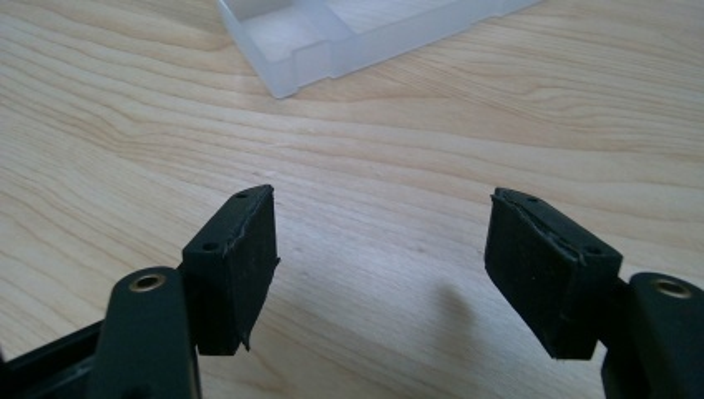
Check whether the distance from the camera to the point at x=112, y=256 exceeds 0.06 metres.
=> Yes.
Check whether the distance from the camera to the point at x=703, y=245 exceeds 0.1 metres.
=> Yes.
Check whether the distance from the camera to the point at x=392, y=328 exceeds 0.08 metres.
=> Yes.
